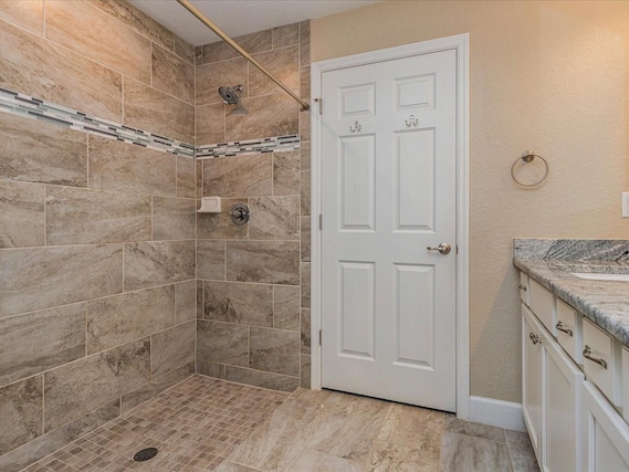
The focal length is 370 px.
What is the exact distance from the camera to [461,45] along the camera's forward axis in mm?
2045

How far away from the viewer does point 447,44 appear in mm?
2074

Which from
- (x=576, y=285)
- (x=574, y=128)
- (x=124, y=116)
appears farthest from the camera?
(x=124, y=116)

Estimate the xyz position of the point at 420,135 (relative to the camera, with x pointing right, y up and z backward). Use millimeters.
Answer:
(628, 594, -2148)

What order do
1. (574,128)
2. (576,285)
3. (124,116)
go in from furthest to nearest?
1. (124,116)
2. (574,128)
3. (576,285)

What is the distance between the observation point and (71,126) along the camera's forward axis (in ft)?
6.47

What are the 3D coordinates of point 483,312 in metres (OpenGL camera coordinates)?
(0.95, -0.43, -2.04)

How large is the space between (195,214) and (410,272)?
1638mm

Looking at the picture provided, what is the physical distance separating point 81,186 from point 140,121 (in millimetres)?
591

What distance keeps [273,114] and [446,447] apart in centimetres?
223

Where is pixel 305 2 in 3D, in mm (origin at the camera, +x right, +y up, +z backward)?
(-52, 1425, -2240)

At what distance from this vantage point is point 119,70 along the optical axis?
7.30 feet

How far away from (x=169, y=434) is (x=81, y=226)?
1.23 meters

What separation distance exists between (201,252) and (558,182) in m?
2.34

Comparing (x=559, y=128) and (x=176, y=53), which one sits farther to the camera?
(x=176, y=53)

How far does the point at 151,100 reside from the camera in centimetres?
243

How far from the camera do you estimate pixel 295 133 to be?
2.46 m

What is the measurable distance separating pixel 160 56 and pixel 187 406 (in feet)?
7.53

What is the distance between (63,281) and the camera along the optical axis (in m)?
1.93

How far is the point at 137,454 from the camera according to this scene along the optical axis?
186cm

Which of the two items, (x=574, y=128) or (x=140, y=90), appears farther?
(x=140, y=90)

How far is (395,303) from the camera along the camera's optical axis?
2.23m

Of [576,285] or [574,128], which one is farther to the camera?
[574,128]
